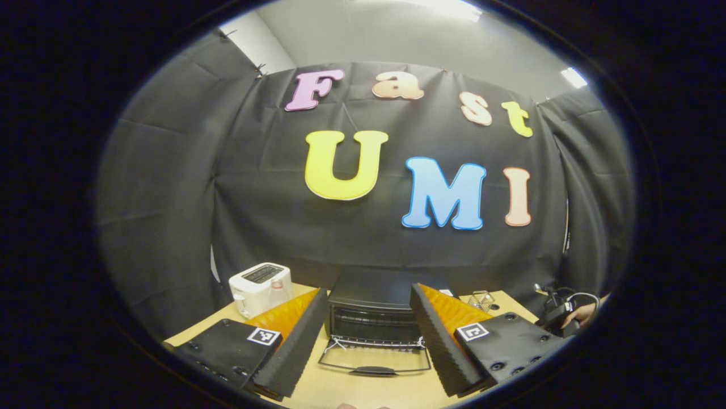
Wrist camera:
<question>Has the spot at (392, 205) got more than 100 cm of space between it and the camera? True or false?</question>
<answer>False.</answer>
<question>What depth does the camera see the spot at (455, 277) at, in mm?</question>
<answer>639 mm.</answer>
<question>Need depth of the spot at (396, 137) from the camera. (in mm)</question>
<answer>699 mm.</answer>
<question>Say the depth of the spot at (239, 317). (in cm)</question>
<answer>39.0 cm.</answer>
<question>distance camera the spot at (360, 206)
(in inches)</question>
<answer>27.1 in.</answer>
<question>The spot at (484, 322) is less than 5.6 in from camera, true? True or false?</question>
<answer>True.</answer>
